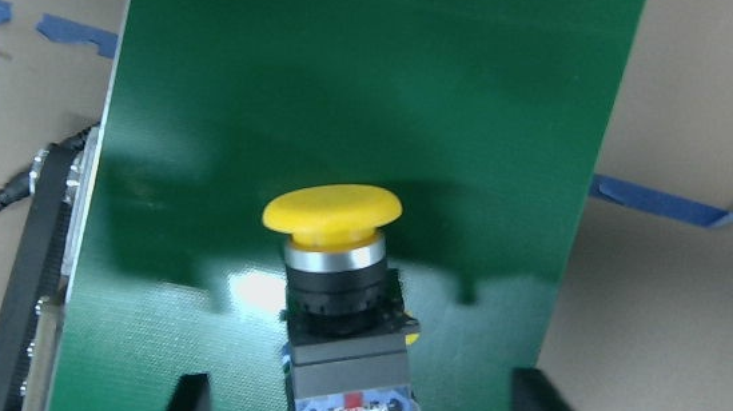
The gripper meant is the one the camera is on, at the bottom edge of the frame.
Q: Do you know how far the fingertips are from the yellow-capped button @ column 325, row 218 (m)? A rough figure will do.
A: 0.05 m
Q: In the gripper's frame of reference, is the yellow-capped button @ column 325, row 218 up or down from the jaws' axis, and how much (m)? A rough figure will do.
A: up 0.05 m
